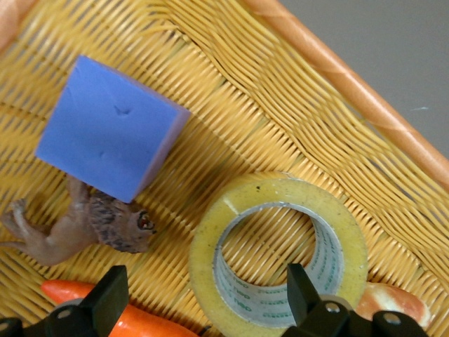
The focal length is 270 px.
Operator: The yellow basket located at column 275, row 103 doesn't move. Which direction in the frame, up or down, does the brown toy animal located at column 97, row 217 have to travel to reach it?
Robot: Up
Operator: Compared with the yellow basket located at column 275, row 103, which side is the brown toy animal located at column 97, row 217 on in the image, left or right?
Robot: Left
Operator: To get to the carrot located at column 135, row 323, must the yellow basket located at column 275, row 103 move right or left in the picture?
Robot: Left
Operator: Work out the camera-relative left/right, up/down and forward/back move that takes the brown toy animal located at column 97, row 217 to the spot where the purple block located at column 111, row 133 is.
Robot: Right 26mm; up 53mm; back 38mm
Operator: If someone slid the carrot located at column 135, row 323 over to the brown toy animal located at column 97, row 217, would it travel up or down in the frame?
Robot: Up
